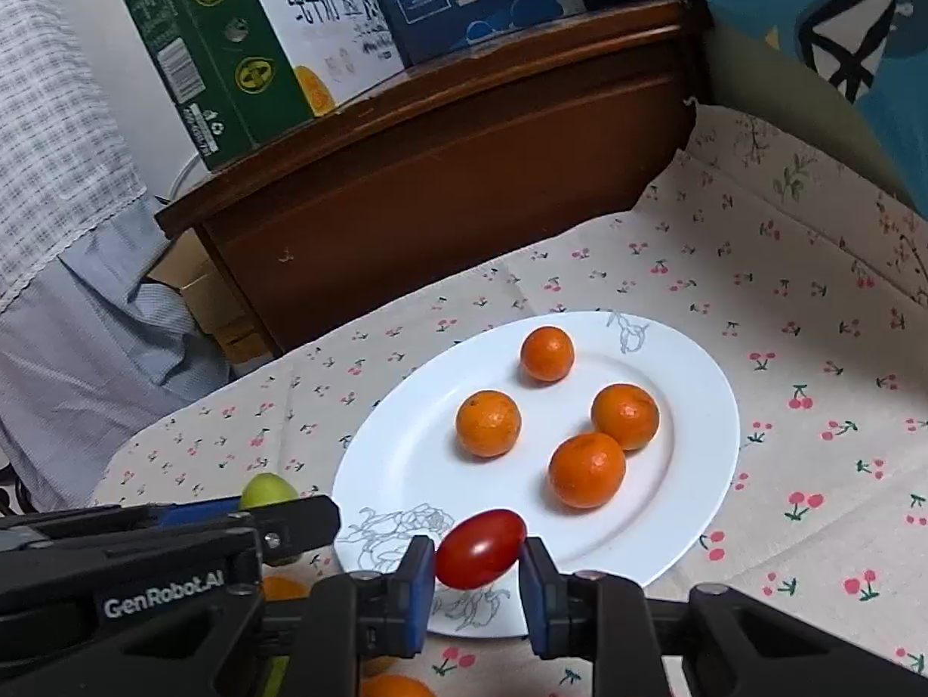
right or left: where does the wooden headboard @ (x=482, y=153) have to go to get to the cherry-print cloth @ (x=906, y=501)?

right

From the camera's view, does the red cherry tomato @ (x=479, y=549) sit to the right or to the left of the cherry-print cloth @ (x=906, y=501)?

left

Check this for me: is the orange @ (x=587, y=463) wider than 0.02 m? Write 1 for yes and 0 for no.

1

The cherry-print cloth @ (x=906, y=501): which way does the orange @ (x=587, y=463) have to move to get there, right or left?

right

